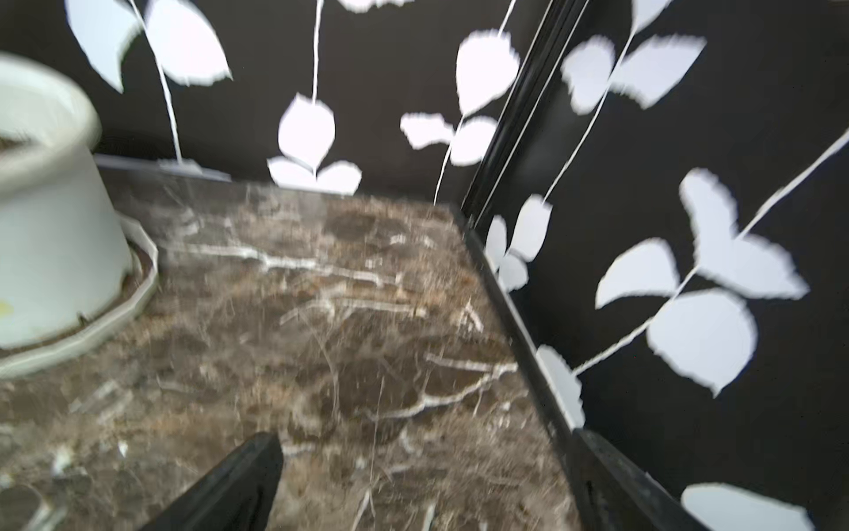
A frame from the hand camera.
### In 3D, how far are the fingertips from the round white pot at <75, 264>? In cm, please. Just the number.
29.5

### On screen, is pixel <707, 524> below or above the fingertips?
below

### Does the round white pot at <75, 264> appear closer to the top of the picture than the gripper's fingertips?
yes

